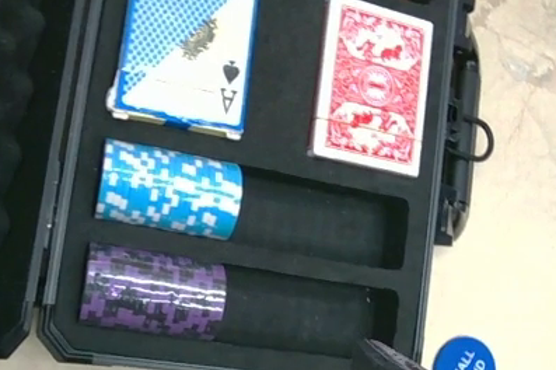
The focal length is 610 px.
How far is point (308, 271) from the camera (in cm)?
32.1
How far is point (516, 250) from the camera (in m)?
0.43
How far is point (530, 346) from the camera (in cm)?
42.6
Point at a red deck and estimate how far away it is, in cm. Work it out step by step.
Position in the image: (373, 81)
Edges: (364, 165), (383, 7)
Span in the image = √((383 − 364)² + (165 − 7)²) = 159 px
Actual span ≈ 9.1 cm
Depth = focal length × actual span ÷ span in the image = 610 × 9.1 ÷ 159 = 34.9 cm
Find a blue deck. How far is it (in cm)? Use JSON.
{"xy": [188, 35], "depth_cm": 30.1}
